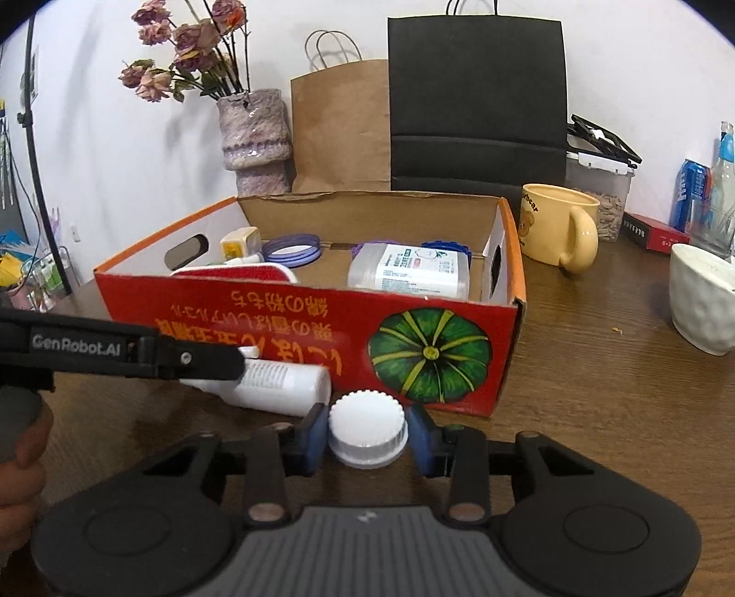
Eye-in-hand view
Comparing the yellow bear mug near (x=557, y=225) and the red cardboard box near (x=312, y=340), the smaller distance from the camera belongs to the red cardboard box.
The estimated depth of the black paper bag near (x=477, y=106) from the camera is 38 cm.
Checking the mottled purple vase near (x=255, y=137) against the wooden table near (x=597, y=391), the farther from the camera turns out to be the mottled purple vase.
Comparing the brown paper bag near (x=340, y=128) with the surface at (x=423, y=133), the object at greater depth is the brown paper bag near (x=340, y=128).
